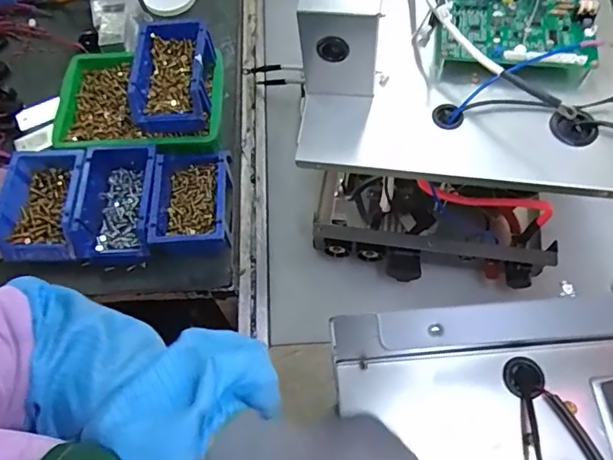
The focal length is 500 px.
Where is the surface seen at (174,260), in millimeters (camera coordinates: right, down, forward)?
(-184, 41, 708)

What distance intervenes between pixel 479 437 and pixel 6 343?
0.404 meters

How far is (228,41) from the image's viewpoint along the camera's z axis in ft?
2.940

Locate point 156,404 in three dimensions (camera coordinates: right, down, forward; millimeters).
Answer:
(-87, 100, 300)

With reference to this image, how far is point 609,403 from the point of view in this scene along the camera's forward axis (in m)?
0.368

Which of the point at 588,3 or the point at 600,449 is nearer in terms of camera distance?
the point at 600,449

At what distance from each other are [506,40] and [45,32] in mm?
802

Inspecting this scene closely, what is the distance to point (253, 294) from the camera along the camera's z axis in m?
0.741

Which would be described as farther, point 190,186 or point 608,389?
point 190,186

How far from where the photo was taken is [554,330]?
0.845ft

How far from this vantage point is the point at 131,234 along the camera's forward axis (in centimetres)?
73.5

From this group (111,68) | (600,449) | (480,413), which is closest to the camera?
(600,449)

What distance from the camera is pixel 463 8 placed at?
51.9 centimetres

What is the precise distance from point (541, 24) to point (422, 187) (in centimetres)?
20.4

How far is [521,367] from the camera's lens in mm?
391

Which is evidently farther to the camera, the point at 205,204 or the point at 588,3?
the point at 205,204

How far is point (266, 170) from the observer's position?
814mm

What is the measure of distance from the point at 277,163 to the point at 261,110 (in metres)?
0.113

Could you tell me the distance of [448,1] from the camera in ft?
1.705

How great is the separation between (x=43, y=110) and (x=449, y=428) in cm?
76.6

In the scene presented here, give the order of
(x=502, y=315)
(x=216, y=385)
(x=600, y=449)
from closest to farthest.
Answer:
1. (x=502, y=315)
2. (x=216, y=385)
3. (x=600, y=449)

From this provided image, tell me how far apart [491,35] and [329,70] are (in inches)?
6.81

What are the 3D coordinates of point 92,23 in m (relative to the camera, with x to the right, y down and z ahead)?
(-0.383, -0.370, 0.882)
